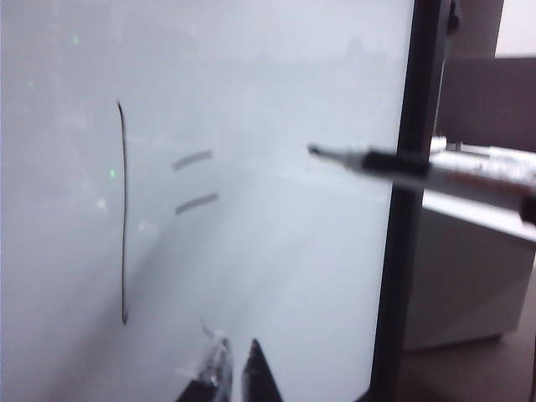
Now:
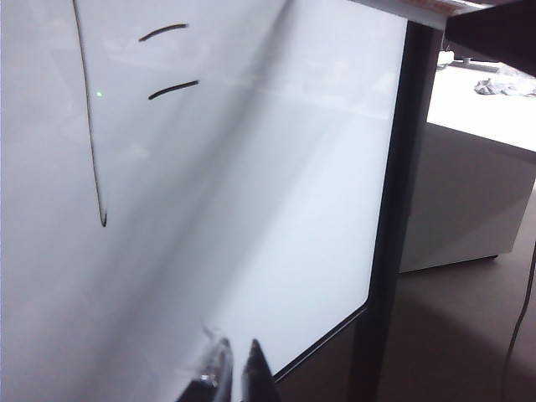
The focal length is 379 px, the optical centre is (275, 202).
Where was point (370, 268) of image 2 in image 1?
[370, 355]
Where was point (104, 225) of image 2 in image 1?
[124, 321]
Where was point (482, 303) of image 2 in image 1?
[489, 387]
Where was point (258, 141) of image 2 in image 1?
[266, 241]
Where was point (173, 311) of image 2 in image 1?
out of view
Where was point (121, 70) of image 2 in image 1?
[157, 192]
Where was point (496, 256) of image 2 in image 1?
[501, 336]
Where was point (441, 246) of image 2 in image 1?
[445, 324]
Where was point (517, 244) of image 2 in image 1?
[521, 323]
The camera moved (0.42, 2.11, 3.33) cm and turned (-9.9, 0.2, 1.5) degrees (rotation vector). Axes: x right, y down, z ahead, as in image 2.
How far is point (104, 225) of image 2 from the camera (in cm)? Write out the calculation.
Same point in image 1: (124, 321)
Lens distortion: small
Corrected for the turn = (124, 321) rotated by (9.9, -0.2, -1.5) degrees = (131, 256)
Shift in y = 256 − 225 = 31 px
Pixels from centre = 256 − 202 = 54 px
Depth = (focal length × move down − pixels from centre × move ahead) / shift = (379 × 2.11 − 54 × 3.33) / 31 = (799.69 − 179.82) / 31 = 619.87 / 31 = 20.0 cm
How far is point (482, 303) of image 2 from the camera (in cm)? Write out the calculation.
Same point in image 1: (489, 387)
Lens distortion: small
Corrected for the turn = (489, 387) rotated by (9.9, -0.2, -1.5) degrees = (477, 306)
Shift in x = 477 − 482 = -5 px, too small to triangulate
Estimated depth ≈ 137.3 cm
